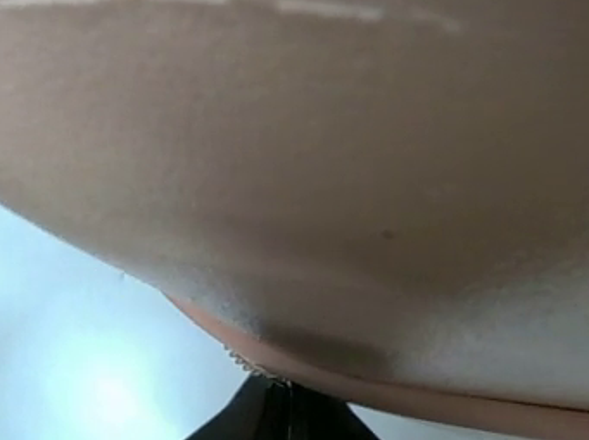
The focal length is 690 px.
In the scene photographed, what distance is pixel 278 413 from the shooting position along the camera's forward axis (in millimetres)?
103

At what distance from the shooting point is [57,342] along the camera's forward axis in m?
0.302

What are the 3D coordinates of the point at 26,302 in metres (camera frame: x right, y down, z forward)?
(-0.125, 0.039, 0.320)

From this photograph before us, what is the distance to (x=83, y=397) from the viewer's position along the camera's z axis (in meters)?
0.283

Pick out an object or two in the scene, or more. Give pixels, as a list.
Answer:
- shell (370, 61)

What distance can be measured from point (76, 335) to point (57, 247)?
0.159 ft

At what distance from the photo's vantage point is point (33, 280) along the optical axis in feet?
1.061

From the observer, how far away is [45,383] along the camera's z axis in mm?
296

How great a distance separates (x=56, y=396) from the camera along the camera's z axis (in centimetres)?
29.1

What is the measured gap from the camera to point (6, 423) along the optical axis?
0.299 metres

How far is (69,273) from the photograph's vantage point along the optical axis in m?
0.313

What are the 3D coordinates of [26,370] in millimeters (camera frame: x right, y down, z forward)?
(-120, 67, 305)
